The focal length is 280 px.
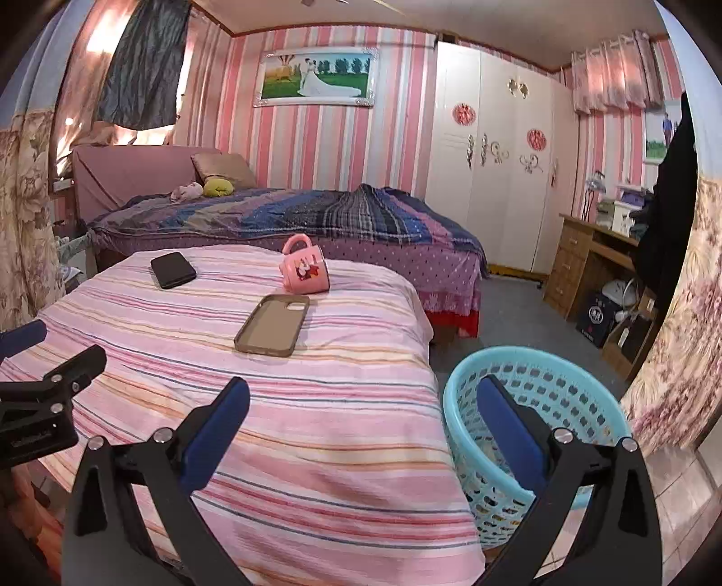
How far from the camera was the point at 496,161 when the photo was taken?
203.3 centimetres

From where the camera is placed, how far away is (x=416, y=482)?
0.174 m

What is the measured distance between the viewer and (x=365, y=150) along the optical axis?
2620 millimetres

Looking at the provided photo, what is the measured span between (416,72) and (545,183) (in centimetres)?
174.9

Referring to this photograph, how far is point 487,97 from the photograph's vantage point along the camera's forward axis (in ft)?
5.920

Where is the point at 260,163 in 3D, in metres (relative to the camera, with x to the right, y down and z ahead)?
(-1.120, -1.467, 2.687)

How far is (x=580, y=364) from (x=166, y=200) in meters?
2.746

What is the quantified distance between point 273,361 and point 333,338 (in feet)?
0.266

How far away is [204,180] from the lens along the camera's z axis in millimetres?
2148

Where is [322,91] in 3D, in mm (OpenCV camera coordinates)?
(-411, -2153, 2335)

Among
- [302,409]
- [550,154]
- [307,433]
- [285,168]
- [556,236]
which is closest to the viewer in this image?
[307,433]

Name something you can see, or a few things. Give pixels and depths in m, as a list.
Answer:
- laundry basket [584, 377]: 0.281 m

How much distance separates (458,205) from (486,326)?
121.6cm

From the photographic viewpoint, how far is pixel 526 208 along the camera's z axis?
216.1cm

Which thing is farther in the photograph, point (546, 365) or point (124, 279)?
point (124, 279)

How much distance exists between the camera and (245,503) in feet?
0.475

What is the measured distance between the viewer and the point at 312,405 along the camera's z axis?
9.51 inches

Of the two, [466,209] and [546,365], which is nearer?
[546,365]
